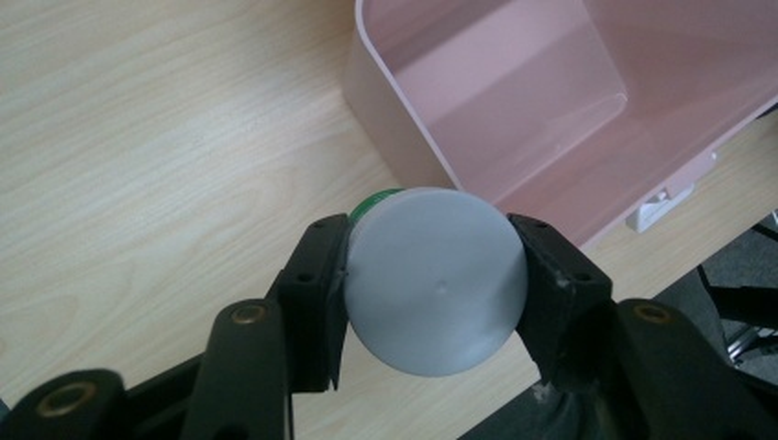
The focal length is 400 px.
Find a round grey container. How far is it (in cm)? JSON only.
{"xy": [435, 268], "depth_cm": 8.4}
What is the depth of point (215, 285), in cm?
27.8
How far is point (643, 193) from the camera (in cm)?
20.0
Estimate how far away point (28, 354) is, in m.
0.26
